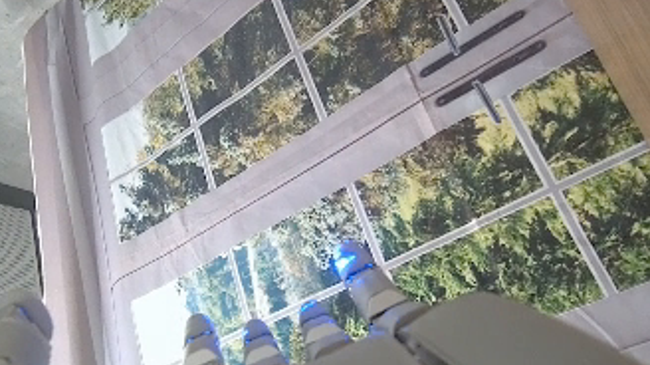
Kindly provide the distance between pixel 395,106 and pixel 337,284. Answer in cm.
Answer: Around 22.5cm.
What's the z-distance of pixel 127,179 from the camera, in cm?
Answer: Depth: 75.3cm.
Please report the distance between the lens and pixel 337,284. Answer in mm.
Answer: Pixel 337,284 sits about 573mm away.
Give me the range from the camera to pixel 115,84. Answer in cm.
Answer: Roughly 83.6cm.
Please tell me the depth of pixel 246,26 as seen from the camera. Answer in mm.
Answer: It's about 750mm away.
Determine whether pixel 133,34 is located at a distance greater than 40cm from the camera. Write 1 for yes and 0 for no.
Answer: 1
